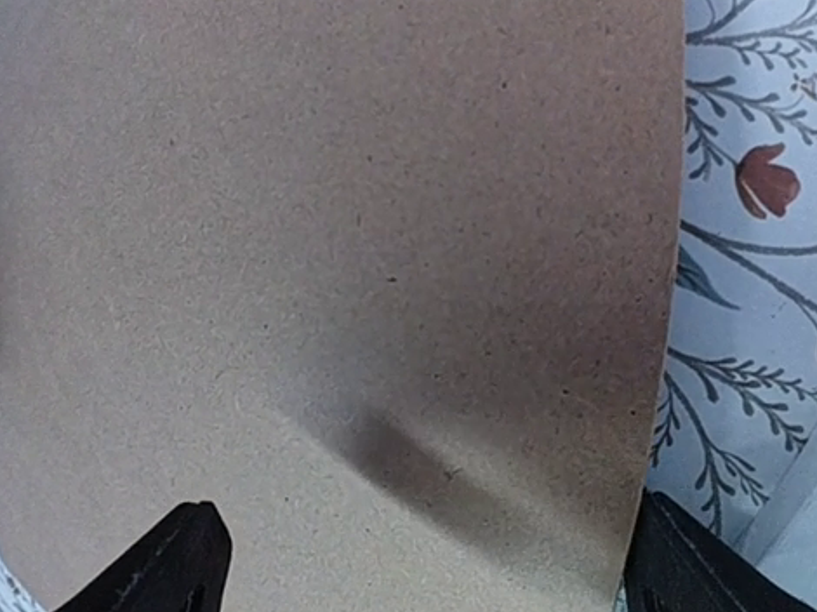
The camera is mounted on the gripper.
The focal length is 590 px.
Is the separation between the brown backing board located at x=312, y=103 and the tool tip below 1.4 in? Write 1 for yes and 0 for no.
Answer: 0
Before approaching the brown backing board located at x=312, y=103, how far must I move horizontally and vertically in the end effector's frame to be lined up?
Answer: left by 0.8 in and up by 2.4 in
